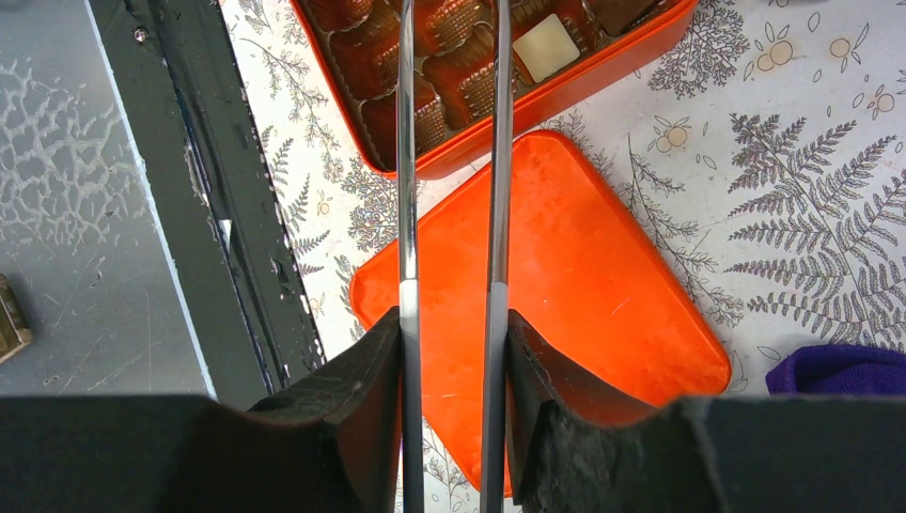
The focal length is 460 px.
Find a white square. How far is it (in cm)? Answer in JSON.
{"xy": [545, 45], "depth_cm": 24.6}
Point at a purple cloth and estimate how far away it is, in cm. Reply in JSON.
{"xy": [838, 369], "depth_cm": 23.4}
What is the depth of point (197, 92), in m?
0.356
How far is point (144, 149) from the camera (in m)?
0.379
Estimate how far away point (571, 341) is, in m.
0.280
